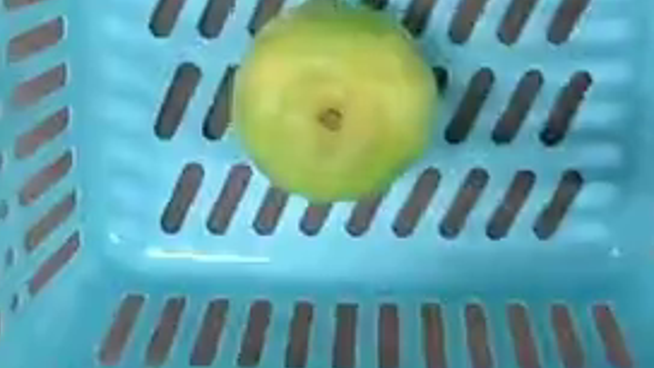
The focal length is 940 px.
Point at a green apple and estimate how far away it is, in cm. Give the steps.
Location: (333, 80)
Edges: (282, 15), (385, 186)
Span in pixels = sqrt((385 - 282)^2 + (186 - 15)^2) = 200 px
Actual span ≈ 7.8 cm
Distance = focal length * actual span / span in pixels = 940 * 7.8 / 200 = 36.7 cm
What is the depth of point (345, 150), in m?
0.360
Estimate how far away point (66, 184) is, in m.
0.399
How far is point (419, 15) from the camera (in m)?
0.412
